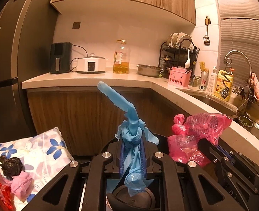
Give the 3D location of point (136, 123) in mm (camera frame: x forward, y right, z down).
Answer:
(102, 7, 17)

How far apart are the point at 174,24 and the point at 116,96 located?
1.488 metres

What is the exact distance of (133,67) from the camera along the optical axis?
1.228 metres

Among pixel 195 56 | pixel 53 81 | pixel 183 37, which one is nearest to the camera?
pixel 53 81

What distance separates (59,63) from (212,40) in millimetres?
1428

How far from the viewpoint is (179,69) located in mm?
683

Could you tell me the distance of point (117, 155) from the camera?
0.257 ft

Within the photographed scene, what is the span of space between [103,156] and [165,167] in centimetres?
4.6

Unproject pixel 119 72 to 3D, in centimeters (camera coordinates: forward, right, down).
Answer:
(100.0, -10.1, -31.4)

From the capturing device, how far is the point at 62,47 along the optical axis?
76.6cm

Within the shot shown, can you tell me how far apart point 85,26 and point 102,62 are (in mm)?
573

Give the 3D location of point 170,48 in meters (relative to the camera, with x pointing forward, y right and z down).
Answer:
(1.057, 0.459, -0.646)

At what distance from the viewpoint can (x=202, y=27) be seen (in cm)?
73.6

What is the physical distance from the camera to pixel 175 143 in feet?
0.463

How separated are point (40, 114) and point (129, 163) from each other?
2.854 ft

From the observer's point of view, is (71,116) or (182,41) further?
(182,41)

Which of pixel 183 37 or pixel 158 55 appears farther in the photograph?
pixel 158 55

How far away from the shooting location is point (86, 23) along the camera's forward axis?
89.0cm

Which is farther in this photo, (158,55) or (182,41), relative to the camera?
(158,55)

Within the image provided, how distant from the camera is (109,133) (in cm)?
83.7

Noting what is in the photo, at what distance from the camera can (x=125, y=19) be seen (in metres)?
0.974

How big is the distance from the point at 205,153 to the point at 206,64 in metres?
1.056

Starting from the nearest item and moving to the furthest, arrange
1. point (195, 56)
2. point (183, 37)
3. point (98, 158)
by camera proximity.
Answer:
point (98, 158) < point (183, 37) < point (195, 56)
